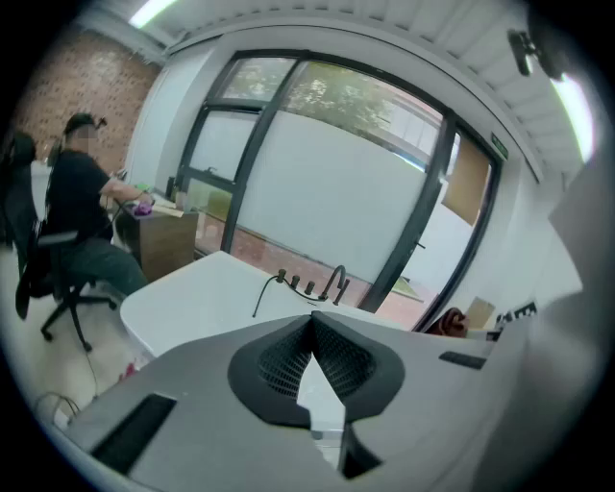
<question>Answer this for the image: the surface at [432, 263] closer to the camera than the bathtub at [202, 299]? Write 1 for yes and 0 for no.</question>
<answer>0</answer>
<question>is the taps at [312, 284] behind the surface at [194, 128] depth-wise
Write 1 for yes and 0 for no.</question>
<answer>0</answer>
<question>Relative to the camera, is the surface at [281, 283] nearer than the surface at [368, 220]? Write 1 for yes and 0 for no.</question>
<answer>1</answer>
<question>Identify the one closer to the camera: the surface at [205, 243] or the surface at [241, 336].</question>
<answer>surface at [241, 336]</answer>
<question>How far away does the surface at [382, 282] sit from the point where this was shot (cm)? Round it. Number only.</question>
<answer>132</answer>
